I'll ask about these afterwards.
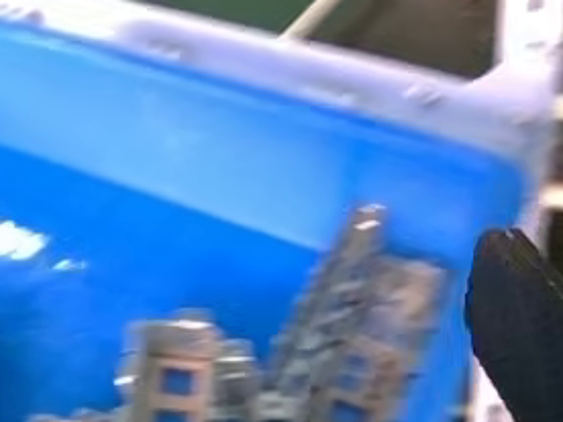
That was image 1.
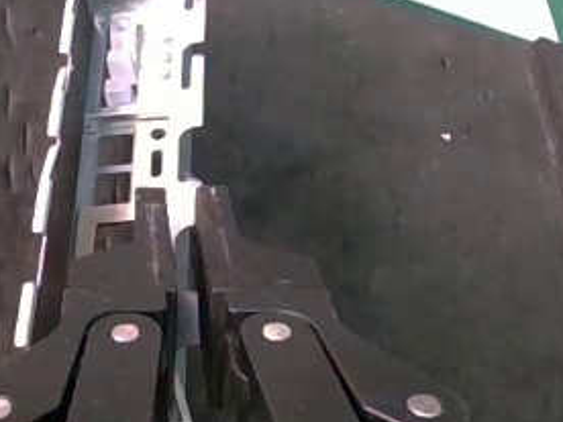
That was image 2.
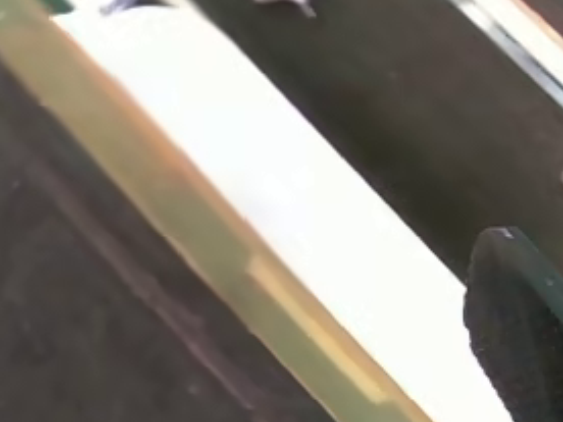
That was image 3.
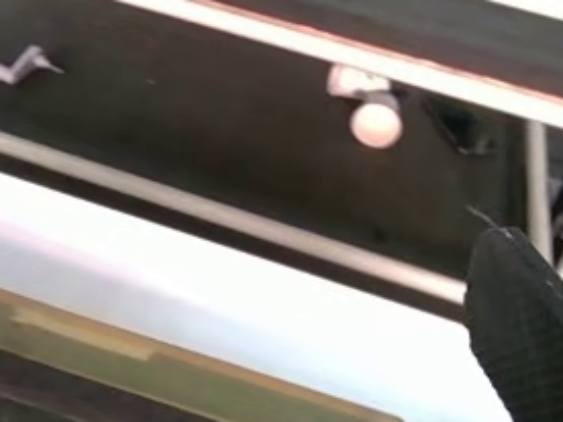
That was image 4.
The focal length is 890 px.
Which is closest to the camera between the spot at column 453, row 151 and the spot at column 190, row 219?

the spot at column 190, row 219

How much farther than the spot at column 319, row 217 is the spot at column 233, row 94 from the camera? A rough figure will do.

19 centimeters

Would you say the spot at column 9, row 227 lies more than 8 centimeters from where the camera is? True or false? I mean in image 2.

true

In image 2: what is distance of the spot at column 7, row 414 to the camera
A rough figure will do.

10 centimeters

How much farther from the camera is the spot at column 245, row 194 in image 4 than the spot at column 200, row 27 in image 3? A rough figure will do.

75 centimeters

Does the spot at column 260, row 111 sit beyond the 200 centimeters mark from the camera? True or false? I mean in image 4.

false

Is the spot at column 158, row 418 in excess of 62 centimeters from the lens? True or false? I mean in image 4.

false

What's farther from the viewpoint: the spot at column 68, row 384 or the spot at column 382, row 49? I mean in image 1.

the spot at column 382, row 49

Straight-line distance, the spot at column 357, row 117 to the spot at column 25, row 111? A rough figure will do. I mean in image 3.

90 centimeters

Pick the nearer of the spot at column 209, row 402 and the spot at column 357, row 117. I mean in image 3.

the spot at column 209, row 402

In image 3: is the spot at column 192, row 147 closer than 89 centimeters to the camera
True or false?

true

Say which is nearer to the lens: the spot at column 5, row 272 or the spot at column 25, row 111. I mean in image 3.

the spot at column 5, row 272

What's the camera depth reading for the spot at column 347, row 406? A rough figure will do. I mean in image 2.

11 centimeters

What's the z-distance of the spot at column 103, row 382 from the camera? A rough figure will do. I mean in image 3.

29 centimeters

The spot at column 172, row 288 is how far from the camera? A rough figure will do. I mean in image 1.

39 centimeters

